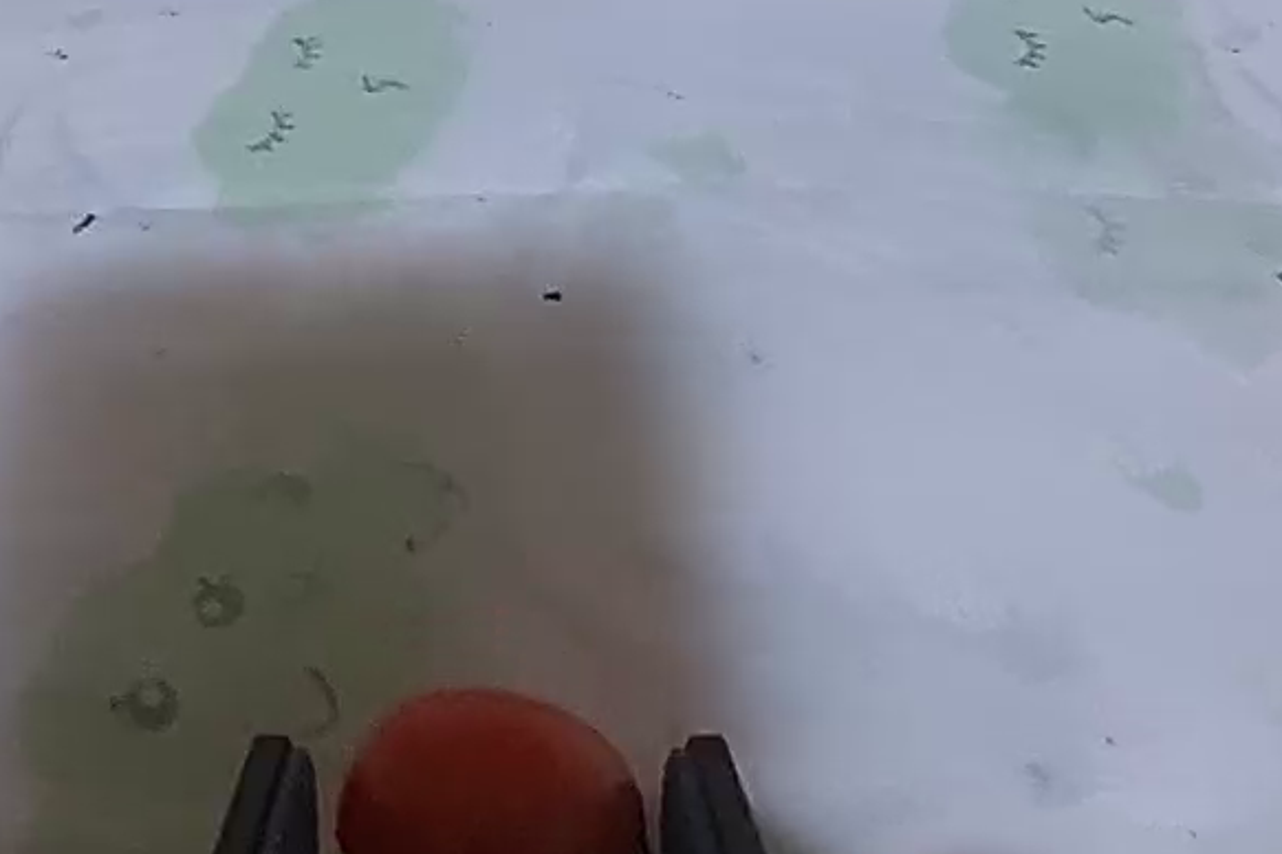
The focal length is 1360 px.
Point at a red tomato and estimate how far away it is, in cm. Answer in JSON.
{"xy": [496, 830], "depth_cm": 10.6}
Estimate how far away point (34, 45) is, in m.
0.245
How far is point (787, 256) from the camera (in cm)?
17.6
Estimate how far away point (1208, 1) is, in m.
0.203
